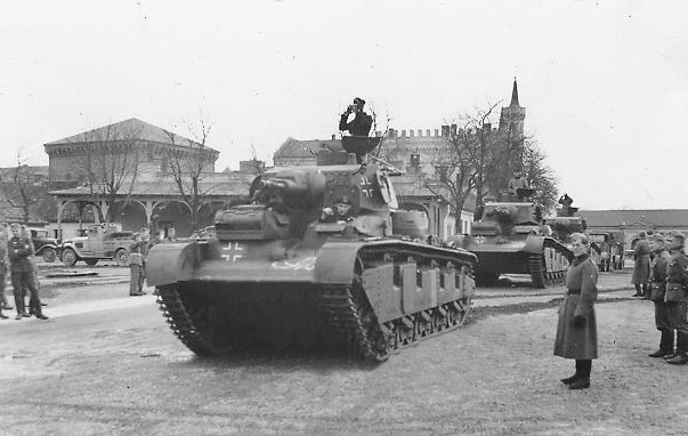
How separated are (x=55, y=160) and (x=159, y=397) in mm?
73418

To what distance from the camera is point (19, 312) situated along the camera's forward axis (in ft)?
51.0

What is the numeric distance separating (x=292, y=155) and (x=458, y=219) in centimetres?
3080

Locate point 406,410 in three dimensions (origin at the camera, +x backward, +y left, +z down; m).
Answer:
(-7.48, -0.57, 1.74)

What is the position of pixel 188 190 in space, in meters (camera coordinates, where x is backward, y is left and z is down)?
(-55.41, 10.39, -1.87)

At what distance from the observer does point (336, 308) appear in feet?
30.4

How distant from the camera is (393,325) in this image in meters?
10.8

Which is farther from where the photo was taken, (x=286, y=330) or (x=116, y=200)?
(x=116, y=200)

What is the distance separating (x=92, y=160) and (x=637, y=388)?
206 feet

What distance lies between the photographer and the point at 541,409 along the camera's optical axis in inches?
295

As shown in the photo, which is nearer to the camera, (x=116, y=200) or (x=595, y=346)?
(x=595, y=346)

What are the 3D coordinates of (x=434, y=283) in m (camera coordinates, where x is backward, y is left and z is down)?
(-12.41, -1.35, 0.98)

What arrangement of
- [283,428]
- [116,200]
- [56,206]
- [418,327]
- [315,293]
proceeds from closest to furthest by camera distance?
[283,428] → [315,293] → [418,327] → [116,200] → [56,206]

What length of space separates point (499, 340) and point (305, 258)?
12.7ft

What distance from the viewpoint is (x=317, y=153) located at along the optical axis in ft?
41.7

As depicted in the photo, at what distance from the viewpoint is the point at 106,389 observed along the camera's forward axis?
8.58 meters

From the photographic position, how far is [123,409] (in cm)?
763

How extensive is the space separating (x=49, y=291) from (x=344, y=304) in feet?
48.8

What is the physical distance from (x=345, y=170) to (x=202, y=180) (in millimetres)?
48041

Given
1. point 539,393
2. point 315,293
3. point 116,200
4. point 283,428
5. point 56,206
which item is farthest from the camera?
point 56,206

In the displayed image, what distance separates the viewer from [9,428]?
6.94 meters

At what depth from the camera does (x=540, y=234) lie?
22344 mm

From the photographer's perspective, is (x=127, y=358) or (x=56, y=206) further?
(x=56, y=206)
